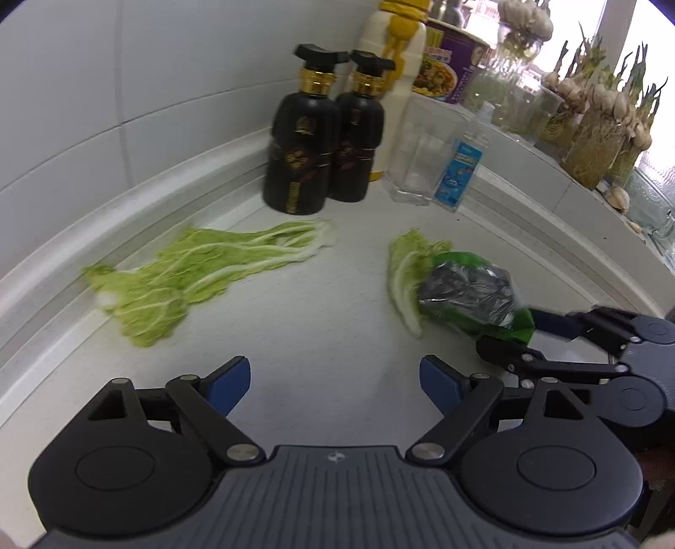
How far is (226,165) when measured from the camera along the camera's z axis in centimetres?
23.3

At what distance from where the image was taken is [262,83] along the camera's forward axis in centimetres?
22.2

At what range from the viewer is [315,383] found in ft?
0.601

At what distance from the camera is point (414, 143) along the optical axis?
341 millimetres

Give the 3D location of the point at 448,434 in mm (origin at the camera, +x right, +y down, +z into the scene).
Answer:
(26, 35, 64)

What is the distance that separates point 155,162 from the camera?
0.591 ft

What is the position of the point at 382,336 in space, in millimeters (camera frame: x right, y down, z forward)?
(32, 37, 217)

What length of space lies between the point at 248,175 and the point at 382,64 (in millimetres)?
158

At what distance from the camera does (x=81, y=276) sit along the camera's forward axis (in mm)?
154

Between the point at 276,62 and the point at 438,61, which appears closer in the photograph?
the point at 276,62

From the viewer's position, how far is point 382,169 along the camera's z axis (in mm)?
344

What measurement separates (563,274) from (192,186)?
0.432 m

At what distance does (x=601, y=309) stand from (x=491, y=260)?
5.87 inches

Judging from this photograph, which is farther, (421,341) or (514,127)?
(514,127)

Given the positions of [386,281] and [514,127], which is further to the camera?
[514,127]

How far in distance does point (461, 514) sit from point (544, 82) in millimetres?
450

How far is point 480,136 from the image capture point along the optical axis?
0.290 m

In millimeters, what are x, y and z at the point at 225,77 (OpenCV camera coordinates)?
(-83, -154, 186)

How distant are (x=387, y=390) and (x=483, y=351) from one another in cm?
7.1

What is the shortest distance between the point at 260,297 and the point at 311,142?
0.427 ft

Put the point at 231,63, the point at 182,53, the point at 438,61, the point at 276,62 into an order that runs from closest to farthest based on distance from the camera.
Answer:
the point at 182,53, the point at 231,63, the point at 276,62, the point at 438,61

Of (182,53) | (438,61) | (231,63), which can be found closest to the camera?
(182,53)

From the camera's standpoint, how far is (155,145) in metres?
0.172
